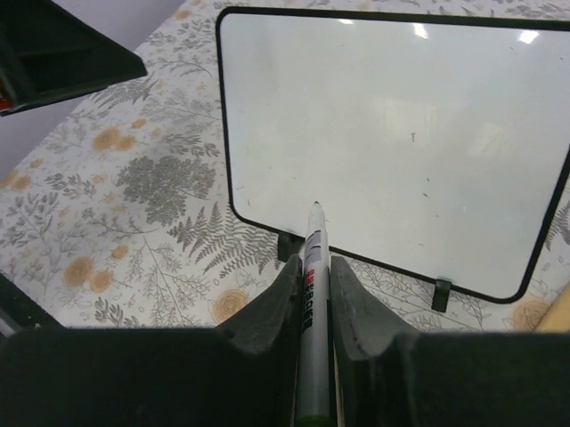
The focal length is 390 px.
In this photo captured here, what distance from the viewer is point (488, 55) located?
238mm

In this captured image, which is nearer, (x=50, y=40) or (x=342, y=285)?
(x=342, y=285)

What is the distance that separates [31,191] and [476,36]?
2.008 ft

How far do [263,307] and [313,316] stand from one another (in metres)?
0.02

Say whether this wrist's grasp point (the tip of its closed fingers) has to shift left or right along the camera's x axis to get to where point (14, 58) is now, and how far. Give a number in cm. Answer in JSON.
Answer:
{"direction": "left", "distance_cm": 15.5}

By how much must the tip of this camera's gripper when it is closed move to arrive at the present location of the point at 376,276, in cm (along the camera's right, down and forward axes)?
(7.8, 4.2, 22.7)

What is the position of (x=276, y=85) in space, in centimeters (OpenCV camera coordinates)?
(-0.7, -11.0, 33.6)

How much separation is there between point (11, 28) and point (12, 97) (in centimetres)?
3.9

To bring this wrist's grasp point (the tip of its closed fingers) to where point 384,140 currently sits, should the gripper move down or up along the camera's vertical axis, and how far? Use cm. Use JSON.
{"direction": "up", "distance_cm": 7.8}

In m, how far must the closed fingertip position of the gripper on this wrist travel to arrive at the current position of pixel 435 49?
0.19

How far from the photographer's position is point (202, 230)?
46.6 centimetres

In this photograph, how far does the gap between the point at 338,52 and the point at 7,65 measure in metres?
0.21

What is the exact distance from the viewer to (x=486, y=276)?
29.8 centimetres

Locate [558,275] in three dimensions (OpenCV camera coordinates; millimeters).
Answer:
(247, 56, 323)

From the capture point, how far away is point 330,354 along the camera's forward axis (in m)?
0.10

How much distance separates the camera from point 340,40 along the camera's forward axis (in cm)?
28.9

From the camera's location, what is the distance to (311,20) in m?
0.29

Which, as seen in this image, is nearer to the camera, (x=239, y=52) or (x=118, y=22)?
(x=239, y=52)

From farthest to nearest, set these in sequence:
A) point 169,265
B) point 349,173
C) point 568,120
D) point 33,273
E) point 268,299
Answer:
point 33,273, point 169,265, point 349,173, point 568,120, point 268,299

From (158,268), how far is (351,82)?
30.3 centimetres

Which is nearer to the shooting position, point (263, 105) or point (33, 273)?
point (263, 105)

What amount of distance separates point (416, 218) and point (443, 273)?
55 millimetres

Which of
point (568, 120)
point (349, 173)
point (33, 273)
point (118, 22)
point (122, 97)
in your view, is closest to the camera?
point (568, 120)

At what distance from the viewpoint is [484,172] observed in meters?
0.27

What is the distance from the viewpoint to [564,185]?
0.24 metres

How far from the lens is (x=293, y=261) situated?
0.450 feet

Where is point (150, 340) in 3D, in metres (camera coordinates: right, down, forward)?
(-0.012, 0.011, 0.035)
